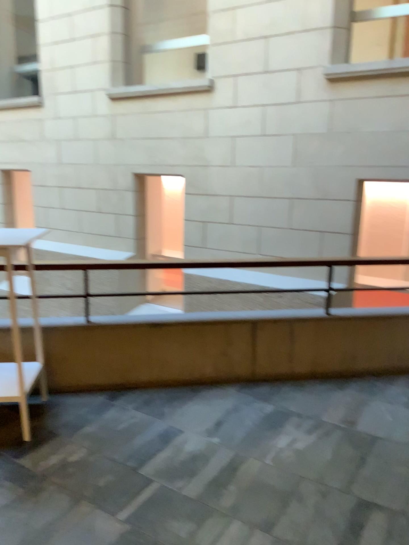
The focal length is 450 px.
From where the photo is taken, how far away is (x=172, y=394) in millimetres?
3223

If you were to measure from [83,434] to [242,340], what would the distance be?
1.32m

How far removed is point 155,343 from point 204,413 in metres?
0.64

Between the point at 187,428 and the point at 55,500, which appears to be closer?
the point at 55,500

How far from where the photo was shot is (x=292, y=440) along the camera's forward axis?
2.69 m

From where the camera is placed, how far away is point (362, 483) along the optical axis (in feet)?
7.70

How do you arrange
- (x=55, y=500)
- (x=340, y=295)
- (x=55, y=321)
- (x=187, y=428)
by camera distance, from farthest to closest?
(x=340, y=295), (x=55, y=321), (x=187, y=428), (x=55, y=500)

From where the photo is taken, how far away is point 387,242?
367 centimetres

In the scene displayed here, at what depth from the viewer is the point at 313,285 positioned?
3541mm

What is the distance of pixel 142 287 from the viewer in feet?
10.8

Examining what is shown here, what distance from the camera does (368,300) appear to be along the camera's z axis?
368cm

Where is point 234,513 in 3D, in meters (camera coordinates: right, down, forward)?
(0.14, 1.15, 2.12)

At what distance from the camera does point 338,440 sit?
2699 mm

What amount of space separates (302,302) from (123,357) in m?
1.45

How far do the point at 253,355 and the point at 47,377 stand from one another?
4.98ft

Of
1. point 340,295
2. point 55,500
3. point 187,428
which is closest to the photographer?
point 55,500

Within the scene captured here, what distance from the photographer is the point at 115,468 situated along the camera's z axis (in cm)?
240

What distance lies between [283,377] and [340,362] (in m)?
0.48

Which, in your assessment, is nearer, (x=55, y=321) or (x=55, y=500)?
(x=55, y=500)

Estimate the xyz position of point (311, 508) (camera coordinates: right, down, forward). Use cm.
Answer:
(51, 115, 215)

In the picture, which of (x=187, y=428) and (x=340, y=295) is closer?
(x=187, y=428)

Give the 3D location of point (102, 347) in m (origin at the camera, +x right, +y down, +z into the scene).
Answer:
(-0.73, 0.58, 3.25)

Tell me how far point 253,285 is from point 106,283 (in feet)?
3.58
